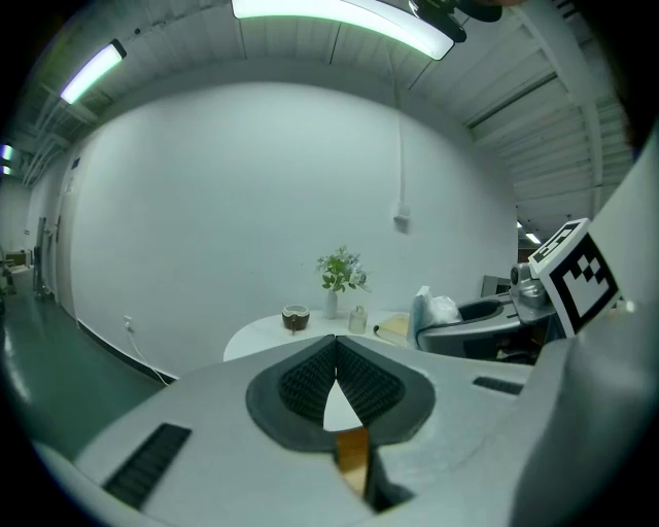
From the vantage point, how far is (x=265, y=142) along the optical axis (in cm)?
69.7

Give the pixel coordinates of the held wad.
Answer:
(437, 309)

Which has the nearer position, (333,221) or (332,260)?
(332,260)

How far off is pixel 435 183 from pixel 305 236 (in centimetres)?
98.3

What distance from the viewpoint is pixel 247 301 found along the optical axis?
27.99 inches

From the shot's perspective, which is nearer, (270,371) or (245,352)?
(270,371)

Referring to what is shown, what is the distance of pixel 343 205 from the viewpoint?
0.79m

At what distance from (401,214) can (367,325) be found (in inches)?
24.76

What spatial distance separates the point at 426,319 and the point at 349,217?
74.4 cm

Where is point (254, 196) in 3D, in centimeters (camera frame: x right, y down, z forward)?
(-38.7, -32.8, 70.3)

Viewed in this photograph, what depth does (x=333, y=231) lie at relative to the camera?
2.584 ft

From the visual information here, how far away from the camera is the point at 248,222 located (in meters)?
0.70

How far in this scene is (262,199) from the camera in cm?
71.1

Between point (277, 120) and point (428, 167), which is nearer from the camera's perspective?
point (277, 120)

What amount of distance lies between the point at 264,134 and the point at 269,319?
3.175 feet

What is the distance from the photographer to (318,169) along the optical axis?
2.499ft

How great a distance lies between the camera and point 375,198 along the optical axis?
83.0cm

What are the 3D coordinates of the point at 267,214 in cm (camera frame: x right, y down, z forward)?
(-31.9, -23.1, 71.9)
